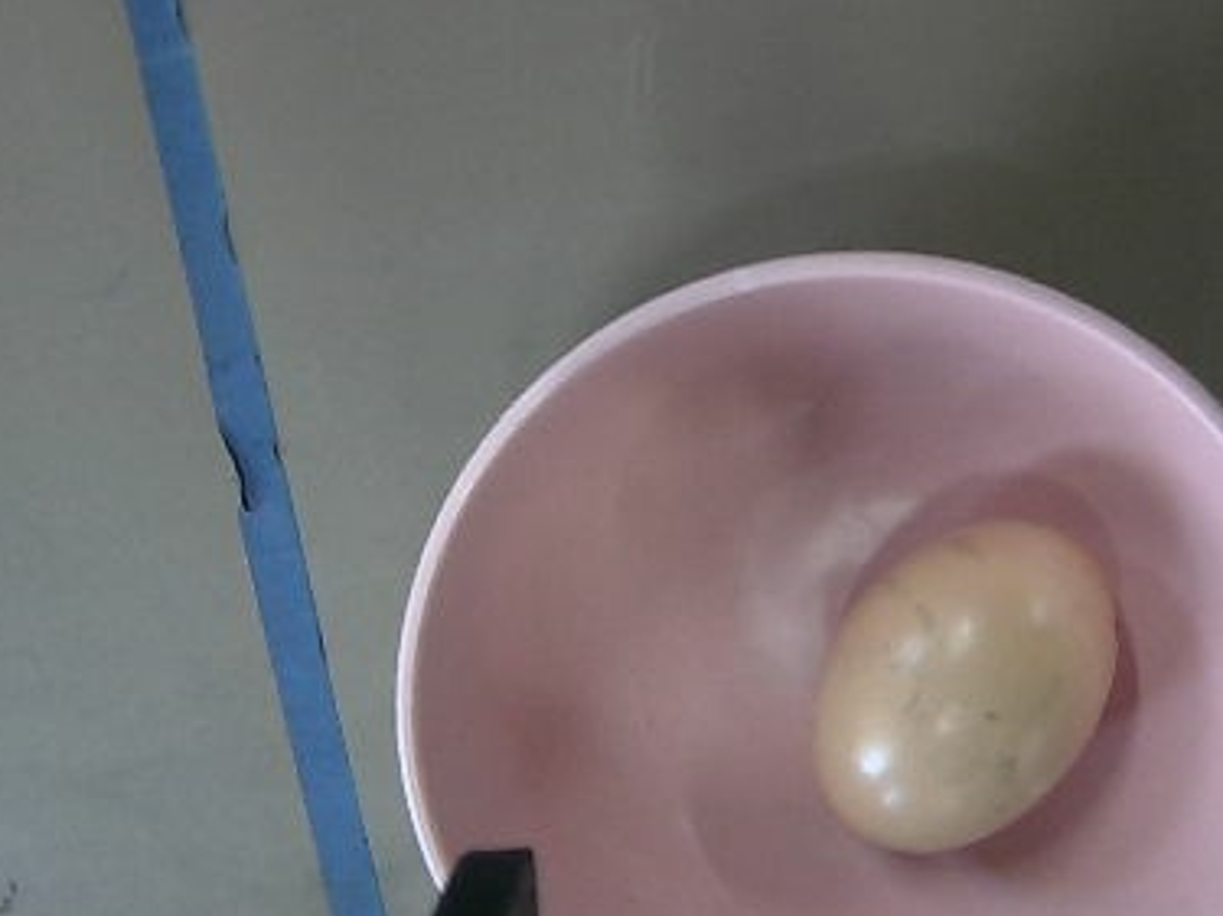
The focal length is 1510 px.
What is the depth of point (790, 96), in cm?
25.6
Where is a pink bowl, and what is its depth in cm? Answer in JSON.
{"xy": [650, 549], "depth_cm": 25.0}
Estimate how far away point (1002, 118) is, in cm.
25.5
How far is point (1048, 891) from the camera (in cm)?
24.7
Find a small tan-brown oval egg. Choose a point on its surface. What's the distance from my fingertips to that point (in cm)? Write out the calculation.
Where the fingertips would meet: pixel (911, 901), depth ≈ 16.0 cm
Small tan-brown oval egg: pixel (970, 663), depth ≈ 23.2 cm
Ahead = object depth − fingertip depth = 23.2 − 16.0 = 7.2 cm
Right of the fingertips ≈ 1.4 cm
Down from the fingertips ≈ -1.1 cm
Total distance = √(ahead² + right² + down²) = √(7.2² + 1.4² + (-1.1)²) = 7.4 cm
